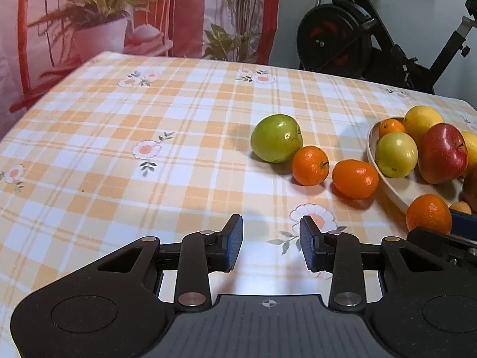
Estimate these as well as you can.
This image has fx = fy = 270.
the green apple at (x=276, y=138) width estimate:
48 mm
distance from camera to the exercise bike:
1239 mm
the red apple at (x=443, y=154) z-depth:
221 mm
